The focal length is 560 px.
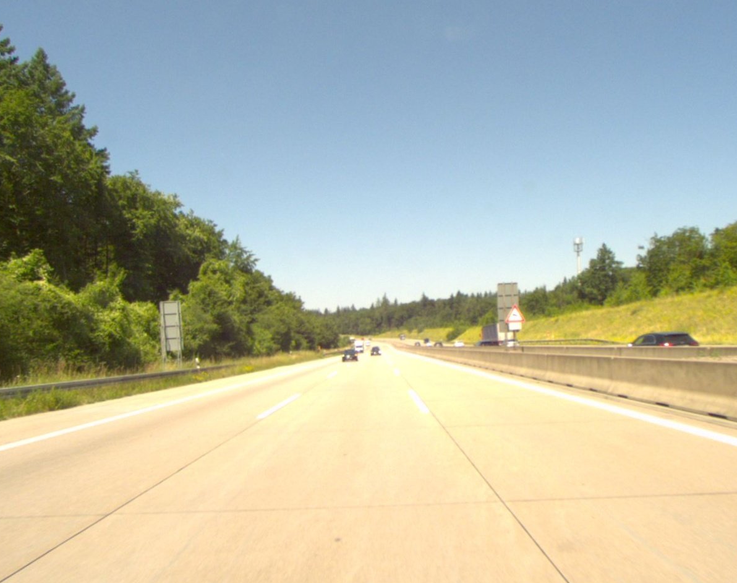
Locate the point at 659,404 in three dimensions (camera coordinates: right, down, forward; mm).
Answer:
(6331, 2488, 11907)

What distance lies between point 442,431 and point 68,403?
42.0 ft

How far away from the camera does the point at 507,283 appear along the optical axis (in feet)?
109

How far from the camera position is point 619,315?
77658mm

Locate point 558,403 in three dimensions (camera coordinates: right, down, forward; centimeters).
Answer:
(483, 289, 1399)

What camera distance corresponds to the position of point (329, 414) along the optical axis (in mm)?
13760

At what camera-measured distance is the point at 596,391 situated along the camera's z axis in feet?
50.9

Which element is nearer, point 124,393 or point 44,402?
point 44,402

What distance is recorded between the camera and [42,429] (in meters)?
13.1

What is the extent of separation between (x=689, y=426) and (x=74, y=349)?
25187 mm

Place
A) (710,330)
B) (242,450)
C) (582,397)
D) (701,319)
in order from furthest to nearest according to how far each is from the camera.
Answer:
(701,319), (710,330), (582,397), (242,450)

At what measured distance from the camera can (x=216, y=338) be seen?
5198cm

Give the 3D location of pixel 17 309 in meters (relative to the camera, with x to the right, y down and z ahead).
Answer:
(-14.93, 0.86, 24.30)

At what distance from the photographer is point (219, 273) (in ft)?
186

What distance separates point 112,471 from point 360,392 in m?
11.9

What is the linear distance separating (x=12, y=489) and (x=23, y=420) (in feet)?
30.6

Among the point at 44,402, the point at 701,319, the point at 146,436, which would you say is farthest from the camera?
the point at 701,319

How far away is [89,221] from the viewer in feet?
203

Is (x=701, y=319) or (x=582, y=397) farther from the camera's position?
(x=701, y=319)

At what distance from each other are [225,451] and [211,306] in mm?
44366

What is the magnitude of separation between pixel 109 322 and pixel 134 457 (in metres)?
21.3

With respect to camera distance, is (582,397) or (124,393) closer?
(582,397)

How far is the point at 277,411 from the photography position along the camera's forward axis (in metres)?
14.7
